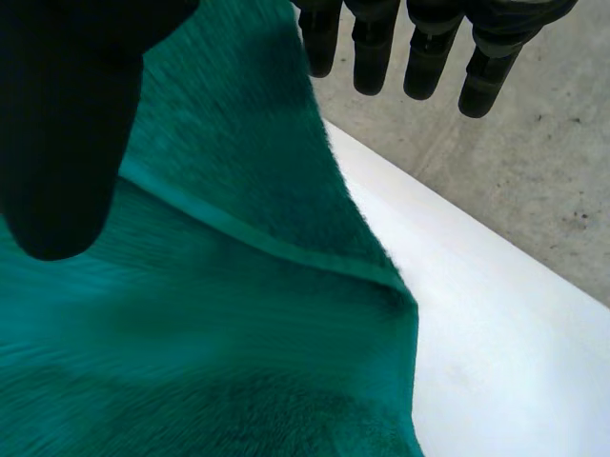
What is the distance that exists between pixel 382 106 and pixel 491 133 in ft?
0.559

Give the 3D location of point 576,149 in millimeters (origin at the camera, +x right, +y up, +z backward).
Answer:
(337, 94, -456)

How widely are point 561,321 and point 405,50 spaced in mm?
420

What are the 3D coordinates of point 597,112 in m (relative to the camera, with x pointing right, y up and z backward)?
(0.347, 0.132, -0.437)

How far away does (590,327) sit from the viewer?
400 mm

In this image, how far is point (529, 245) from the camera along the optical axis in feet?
1.664

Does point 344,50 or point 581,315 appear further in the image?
point 344,50

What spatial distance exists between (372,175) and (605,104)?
0.282 metres

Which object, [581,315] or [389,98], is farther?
[389,98]

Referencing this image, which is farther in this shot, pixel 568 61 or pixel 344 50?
pixel 344 50

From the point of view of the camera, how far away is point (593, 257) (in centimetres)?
46.5

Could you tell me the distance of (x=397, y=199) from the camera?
51.2cm

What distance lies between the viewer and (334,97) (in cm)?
64.9

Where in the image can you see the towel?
[192,332]

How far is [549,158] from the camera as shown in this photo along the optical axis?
47.5 centimetres

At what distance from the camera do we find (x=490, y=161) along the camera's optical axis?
51.8cm

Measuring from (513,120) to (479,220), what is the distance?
14.2 cm

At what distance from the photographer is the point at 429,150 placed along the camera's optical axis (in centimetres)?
56.6
